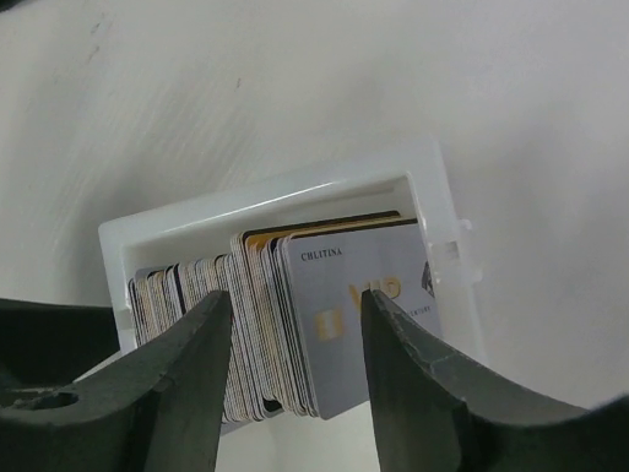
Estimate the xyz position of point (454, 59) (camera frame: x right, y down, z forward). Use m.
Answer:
(0.057, -0.072, 0.219)

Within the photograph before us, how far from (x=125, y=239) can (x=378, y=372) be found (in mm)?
110

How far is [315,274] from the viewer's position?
159 mm

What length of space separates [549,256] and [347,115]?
0.334ft

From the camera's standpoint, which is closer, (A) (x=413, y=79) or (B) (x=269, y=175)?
(A) (x=413, y=79)

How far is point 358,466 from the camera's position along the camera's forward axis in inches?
9.25

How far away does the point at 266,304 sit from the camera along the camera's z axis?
160 millimetres

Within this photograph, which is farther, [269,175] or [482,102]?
[269,175]

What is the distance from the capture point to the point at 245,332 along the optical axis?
6.43 inches

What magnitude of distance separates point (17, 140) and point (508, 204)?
26.5cm

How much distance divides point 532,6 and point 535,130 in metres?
0.048

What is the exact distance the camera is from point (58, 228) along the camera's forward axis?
28.9cm

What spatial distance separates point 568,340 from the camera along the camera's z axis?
207 millimetres

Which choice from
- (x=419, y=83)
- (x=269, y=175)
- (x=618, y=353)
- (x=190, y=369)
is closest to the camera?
(x=190, y=369)

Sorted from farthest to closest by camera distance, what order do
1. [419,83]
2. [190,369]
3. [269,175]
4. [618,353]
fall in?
[269,175], [419,83], [618,353], [190,369]

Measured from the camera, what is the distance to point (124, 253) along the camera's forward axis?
7.09 inches

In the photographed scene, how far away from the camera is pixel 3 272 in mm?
304

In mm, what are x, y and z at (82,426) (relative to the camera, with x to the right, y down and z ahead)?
(-20, 16, 45)

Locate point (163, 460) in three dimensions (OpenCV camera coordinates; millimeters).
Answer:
(-20, 30, 70)

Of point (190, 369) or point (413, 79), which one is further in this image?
point (413, 79)

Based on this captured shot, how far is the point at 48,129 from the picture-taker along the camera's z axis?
11.44 inches

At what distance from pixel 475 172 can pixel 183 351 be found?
15.8 cm

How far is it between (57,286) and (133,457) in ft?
0.857
